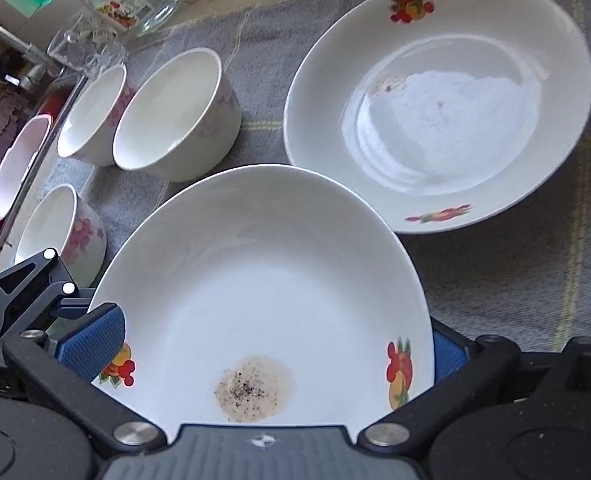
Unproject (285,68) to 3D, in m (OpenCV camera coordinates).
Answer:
(-0.006, -0.136, 0.322)

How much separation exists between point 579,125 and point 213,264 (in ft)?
0.56

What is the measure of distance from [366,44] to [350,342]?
21.0cm

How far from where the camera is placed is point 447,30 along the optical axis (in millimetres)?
243

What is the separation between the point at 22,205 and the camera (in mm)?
527

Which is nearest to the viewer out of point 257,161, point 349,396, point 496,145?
point 349,396

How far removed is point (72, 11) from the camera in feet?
2.30

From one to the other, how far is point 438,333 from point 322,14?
1.016 ft

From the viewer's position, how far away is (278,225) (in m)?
0.16

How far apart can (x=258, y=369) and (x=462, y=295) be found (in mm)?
100

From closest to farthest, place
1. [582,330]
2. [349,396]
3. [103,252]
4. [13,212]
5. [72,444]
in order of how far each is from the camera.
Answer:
[72,444] → [349,396] → [582,330] → [103,252] → [13,212]

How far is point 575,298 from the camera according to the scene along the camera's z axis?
15.9 cm

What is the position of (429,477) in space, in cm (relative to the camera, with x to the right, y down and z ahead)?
(1.9, 3.3, 5.0)

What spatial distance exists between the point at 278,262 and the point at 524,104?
0.16 metres

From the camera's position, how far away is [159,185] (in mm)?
347

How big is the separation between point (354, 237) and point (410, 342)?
0.04 metres

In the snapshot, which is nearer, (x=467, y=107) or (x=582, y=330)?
(x=582, y=330)

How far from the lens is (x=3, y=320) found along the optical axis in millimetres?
193

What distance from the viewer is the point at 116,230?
0.35m

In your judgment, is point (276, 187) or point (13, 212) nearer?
point (276, 187)

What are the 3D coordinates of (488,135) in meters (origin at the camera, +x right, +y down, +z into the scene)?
(0.105, -0.054, 0.208)

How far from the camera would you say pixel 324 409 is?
0.448 feet

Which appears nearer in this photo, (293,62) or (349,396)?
(349,396)
